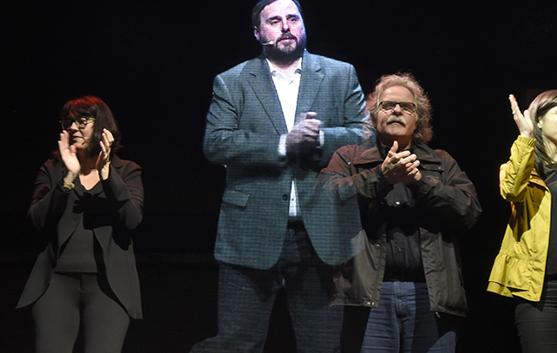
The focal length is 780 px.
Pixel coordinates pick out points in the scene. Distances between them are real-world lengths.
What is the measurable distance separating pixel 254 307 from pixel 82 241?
2.37ft

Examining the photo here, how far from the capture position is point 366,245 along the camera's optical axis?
298 centimetres

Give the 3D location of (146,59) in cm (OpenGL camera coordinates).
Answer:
(-57, 51, -341)

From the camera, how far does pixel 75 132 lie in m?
3.28

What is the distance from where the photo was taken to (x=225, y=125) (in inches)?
128

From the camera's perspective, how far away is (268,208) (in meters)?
3.11

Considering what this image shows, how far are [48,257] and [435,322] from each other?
1.52m

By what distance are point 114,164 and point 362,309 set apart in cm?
116

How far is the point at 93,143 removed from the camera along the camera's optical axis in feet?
10.7

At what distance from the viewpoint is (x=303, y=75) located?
3.24m

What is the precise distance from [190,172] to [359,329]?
38.1 inches

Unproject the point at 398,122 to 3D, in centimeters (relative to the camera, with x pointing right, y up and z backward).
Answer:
(48, 21, -313)

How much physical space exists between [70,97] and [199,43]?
600 mm

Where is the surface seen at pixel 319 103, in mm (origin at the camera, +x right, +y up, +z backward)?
(167, 296, -3189)

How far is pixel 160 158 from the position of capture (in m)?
3.26

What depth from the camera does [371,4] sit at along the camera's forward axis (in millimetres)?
3437

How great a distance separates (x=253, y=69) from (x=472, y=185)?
1.01 meters

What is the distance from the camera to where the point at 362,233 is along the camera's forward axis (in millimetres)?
2999
